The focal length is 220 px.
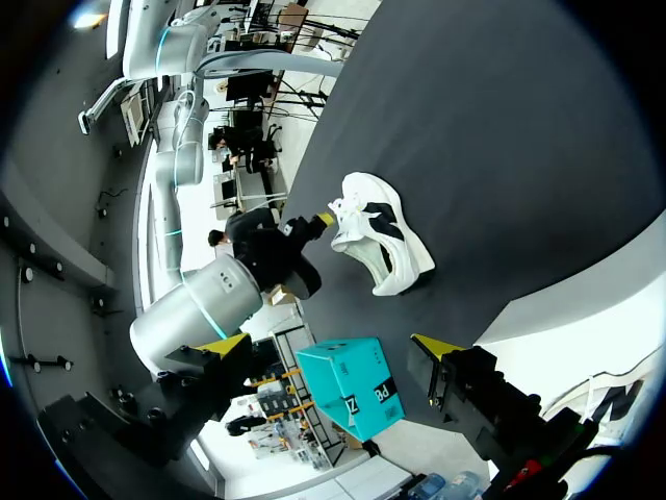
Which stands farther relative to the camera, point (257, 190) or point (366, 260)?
point (257, 190)

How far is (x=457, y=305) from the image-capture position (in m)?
0.342

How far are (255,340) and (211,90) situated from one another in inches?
190.34

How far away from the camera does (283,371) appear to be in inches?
101.27

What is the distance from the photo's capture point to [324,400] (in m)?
0.809

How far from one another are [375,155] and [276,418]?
2.973 metres

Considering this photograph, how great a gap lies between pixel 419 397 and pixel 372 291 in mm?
324

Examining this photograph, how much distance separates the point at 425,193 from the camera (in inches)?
14.30

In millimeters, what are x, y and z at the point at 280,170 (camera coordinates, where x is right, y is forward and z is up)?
(-828, 3350, 1389)

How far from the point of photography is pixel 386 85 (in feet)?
1.170

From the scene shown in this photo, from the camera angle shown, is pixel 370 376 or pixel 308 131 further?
pixel 308 131

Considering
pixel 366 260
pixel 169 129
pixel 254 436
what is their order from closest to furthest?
pixel 366 260
pixel 254 436
pixel 169 129

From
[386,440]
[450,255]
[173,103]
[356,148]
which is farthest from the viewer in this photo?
[173,103]

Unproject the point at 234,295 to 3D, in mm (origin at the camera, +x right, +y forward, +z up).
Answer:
(-118, 248, -49)

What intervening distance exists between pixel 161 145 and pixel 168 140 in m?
0.193

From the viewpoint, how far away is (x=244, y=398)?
8.488ft

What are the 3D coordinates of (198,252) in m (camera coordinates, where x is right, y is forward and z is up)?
(-2.154, 3.106, 0.042)

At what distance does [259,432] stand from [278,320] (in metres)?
1.906

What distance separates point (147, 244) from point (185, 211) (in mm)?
925

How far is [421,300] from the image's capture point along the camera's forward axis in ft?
1.378

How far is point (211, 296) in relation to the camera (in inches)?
9.09

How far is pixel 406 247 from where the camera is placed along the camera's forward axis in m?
0.373

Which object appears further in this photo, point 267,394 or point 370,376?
point 267,394
